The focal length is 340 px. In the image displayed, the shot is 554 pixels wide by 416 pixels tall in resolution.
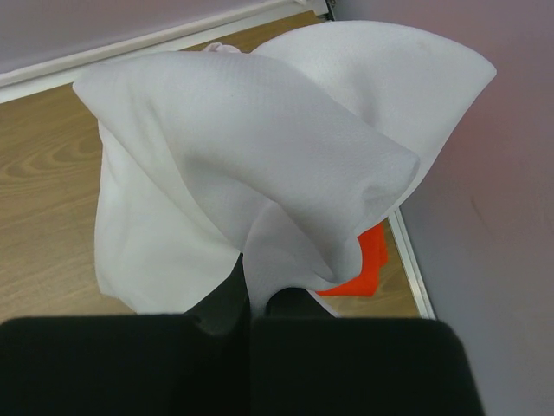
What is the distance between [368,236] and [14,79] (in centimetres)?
35.1

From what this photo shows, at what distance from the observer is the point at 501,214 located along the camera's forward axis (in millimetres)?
240

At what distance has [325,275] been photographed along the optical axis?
0.364ft

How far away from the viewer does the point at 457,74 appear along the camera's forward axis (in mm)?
129

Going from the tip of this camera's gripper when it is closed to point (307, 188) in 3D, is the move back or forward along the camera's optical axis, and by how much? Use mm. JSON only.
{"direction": "back", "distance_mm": 44}

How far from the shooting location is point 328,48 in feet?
0.416

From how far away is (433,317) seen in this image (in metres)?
0.368

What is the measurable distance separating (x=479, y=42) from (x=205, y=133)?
0.645 ft

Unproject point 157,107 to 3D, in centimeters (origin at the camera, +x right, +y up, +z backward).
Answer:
(-4.6, 3.8, -12.8)

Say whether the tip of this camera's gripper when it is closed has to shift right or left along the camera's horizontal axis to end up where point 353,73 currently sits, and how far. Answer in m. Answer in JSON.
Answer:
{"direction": "right", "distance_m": 0.034}

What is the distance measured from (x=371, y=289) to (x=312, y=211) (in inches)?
9.47

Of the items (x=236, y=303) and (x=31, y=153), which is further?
(x=31, y=153)

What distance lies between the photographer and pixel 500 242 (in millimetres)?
250

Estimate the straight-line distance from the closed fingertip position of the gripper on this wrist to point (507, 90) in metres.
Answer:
0.180

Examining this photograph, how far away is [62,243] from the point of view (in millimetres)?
309

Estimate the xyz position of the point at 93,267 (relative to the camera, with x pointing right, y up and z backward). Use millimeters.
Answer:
(-172, -53, -313)

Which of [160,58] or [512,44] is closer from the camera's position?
[160,58]

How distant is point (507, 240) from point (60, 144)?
0.380 m

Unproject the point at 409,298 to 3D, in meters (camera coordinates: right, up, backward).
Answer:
(0.138, -0.094, -0.360)

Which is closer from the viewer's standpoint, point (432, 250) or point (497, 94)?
point (497, 94)

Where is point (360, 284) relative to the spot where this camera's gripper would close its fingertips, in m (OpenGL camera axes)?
(0.082, -0.051, -0.170)

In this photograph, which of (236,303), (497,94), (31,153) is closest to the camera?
(236,303)

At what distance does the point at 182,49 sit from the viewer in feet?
1.066

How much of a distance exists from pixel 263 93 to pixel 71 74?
28.4 centimetres

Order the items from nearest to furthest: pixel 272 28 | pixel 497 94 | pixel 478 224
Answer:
1. pixel 497 94
2. pixel 478 224
3. pixel 272 28

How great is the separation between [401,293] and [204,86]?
1.038 feet

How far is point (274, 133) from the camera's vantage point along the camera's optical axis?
0.110 m
